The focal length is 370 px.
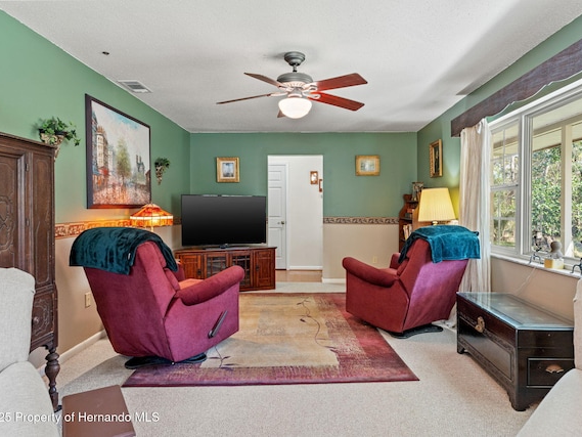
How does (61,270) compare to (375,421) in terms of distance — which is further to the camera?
(61,270)

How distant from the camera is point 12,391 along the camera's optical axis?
1.09m

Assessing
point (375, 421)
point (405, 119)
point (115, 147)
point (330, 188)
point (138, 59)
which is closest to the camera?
point (375, 421)

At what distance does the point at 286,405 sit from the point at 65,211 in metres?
2.21

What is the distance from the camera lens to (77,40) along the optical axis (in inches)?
107

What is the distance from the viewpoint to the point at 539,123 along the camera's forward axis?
9.66ft

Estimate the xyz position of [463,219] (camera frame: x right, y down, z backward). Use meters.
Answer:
(1.69, 0.01, -3.59)

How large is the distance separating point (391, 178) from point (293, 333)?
334 centimetres

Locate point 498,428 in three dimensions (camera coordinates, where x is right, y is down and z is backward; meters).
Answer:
(1.09, 1.10, -1.92)

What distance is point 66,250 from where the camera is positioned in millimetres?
2926

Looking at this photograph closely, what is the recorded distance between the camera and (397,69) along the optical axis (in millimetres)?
3172

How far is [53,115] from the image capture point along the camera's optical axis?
110 inches

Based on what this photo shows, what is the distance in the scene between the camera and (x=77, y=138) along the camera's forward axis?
304 cm

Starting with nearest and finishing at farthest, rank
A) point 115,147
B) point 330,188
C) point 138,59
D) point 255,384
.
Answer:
point 255,384 < point 138,59 < point 115,147 < point 330,188

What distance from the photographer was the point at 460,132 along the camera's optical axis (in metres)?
3.77

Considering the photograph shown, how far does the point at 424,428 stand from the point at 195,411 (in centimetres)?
127

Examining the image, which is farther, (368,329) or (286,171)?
(286,171)

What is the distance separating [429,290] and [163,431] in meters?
2.24

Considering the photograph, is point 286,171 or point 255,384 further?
point 286,171

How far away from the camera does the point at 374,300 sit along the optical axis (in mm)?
3379

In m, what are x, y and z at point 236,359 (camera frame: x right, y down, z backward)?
(-0.41, 1.08, -2.86)

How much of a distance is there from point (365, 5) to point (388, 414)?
93.2 inches

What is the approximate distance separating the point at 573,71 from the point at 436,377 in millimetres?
2120
